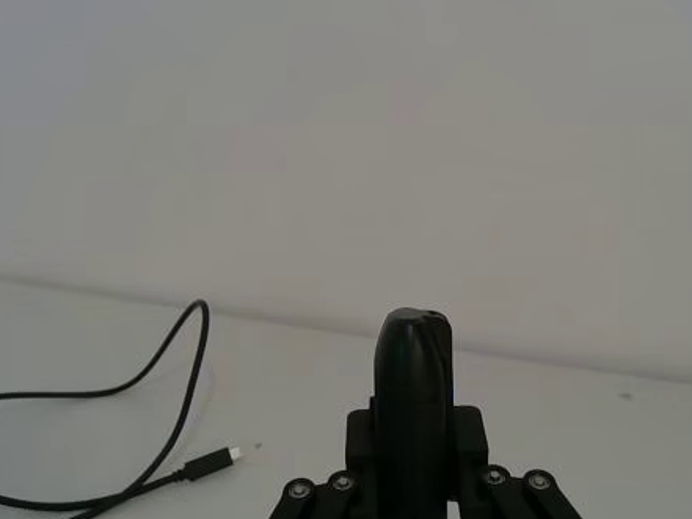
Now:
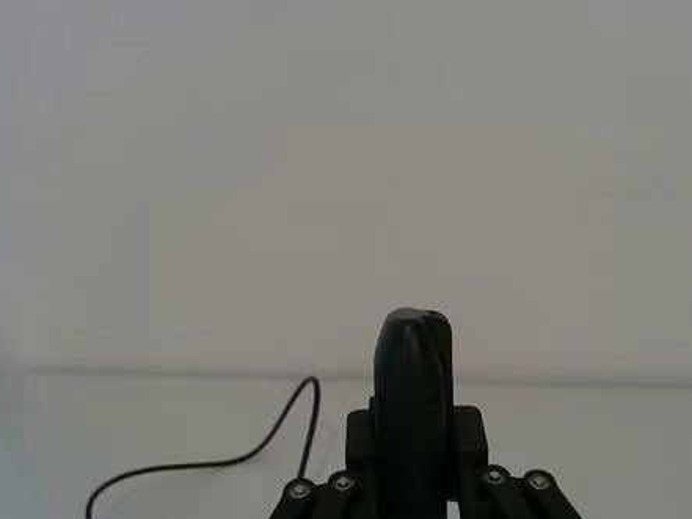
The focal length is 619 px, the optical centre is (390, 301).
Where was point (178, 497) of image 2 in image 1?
[37, 426]
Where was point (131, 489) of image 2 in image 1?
out of view
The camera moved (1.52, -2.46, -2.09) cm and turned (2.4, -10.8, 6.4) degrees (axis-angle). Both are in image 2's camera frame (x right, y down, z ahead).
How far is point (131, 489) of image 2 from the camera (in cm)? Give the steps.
Match in image 1: out of view, so can't triangulate
Depth ≈ 47.1 cm
